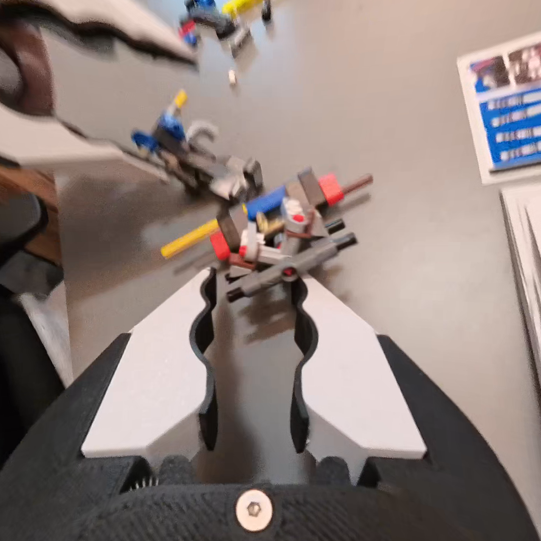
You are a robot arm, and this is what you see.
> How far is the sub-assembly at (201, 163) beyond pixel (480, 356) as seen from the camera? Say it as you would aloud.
six centimetres
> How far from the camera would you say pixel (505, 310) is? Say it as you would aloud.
twelve centimetres
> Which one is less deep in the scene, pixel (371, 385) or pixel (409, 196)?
pixel (371, 385)
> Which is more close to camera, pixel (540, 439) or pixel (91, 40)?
pixel (540, 439)
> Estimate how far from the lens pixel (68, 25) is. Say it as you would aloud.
thirteen centimetres
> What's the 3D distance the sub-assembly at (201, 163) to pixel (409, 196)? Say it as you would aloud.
eleven centimetres
